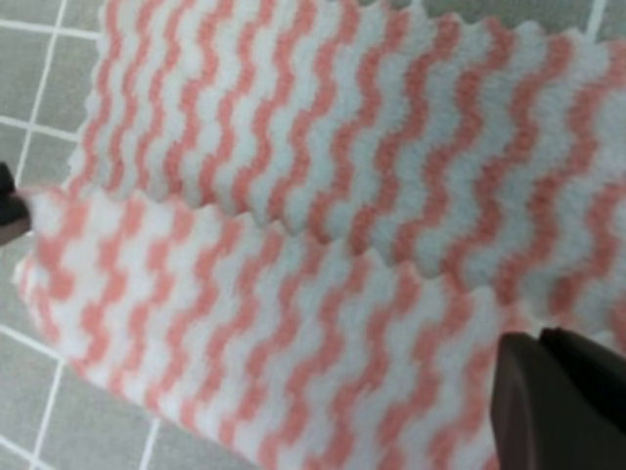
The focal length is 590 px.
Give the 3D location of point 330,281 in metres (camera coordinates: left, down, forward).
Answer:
(-0.008, 0.008, 0.167)

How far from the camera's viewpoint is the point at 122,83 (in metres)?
0.21

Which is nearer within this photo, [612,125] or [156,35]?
[612,125]

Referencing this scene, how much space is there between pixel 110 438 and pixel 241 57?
0.442ft

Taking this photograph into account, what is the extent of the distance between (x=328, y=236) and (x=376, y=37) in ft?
0.19

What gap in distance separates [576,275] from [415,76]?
67 millimetres

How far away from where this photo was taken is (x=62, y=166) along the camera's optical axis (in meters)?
0.23

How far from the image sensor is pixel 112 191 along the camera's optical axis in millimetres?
210

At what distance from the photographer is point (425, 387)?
0.15 metres

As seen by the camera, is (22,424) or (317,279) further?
(22,424)

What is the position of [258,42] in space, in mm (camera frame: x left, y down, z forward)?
(14, -66, 189)

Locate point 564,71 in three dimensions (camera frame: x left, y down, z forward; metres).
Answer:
(-0.064, -0.044, 0.147)

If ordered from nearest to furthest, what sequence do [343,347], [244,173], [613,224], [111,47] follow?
1. [613,224]
2. [343,347]
3. [244,173]
4. [111,47]

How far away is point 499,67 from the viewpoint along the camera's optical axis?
0.15 metres

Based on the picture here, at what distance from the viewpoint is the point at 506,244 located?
0.490 feet

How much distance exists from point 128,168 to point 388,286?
105mm

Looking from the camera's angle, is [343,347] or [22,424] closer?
[343,347]

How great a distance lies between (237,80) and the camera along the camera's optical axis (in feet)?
0.63

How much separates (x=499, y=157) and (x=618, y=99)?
29 millimetres

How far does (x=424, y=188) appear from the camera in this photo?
160 millimetres

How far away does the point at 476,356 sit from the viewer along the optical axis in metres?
0.14

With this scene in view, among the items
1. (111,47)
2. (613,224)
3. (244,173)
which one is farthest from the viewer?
(111,47)

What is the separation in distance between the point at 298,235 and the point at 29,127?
131 millimetres
